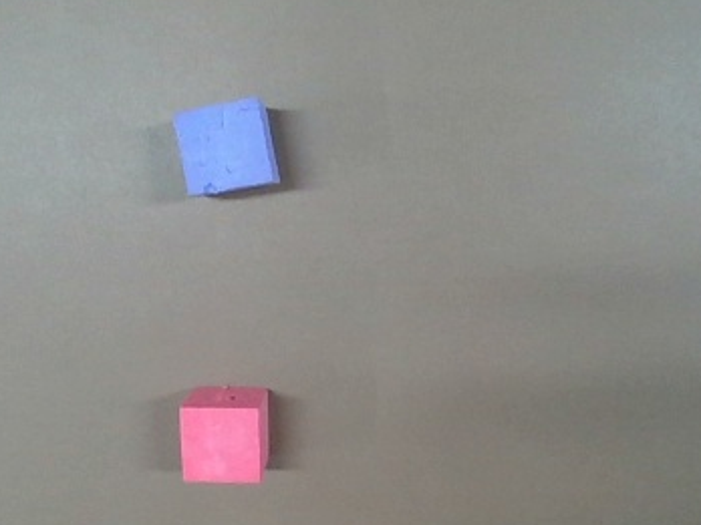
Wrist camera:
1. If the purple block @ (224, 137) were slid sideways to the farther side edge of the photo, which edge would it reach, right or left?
right
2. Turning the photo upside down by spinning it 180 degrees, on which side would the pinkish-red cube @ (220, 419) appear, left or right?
right
